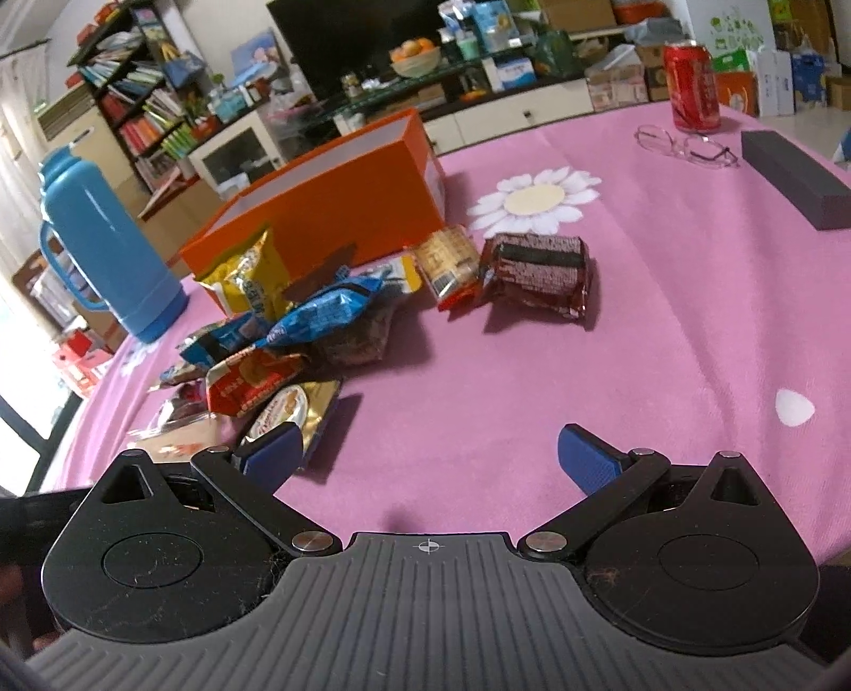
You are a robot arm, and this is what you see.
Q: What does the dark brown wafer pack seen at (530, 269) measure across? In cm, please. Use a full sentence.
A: Width-wise, the dark brown wafer pack seen at (530, 269) comes in at 7.0 cm.
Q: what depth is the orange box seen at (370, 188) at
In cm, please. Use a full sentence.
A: The orange box seen at (370, 188) appears at a camera distance of 33.3 cm.
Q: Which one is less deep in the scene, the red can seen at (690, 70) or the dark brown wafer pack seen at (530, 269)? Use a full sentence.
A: Comparing the red can seen at (690, 70) with the dark brown wafer pack seen at (530, 269), the nearer to the camera is the dark brown wafer pack.
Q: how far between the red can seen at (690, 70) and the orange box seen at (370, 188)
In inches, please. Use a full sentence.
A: In the real scene, the red can seen at (690, 70) and the orange box seen at (370, 188) are separated by 15.1 in, point to point.
